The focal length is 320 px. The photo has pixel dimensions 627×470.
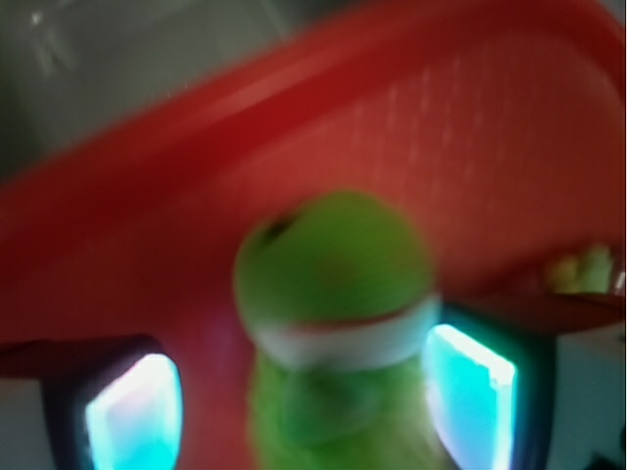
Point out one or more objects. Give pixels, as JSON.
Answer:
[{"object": "green animal", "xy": [333, 274]}]

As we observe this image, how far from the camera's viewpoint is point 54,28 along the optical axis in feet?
0.359
